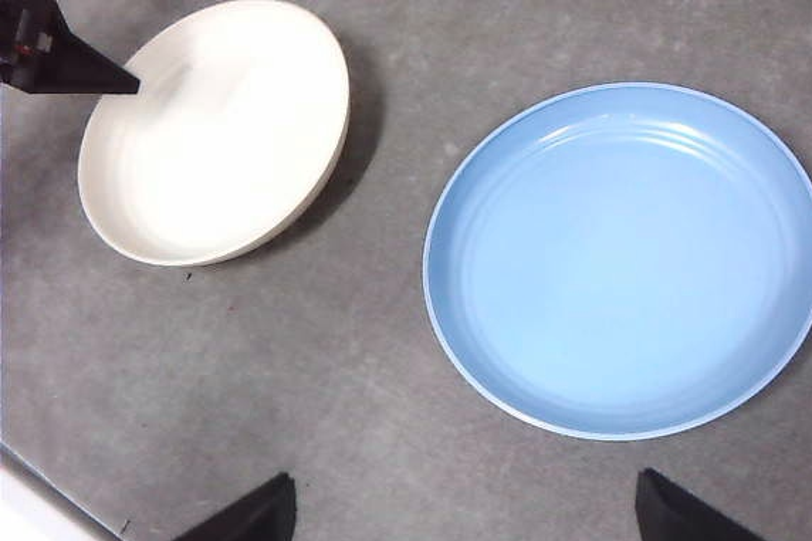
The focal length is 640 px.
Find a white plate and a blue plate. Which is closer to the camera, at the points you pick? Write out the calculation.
White plate: pixel (200, 164), depth ≈ 43.5 cm
Blue plate: pixel (626, 254), depth ≈ 34.7 cm
Comparison: 34.7 < 43.5
Closer: blue plate
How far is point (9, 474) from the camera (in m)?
0.405
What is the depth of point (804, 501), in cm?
29.3
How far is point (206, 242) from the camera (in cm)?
40.7
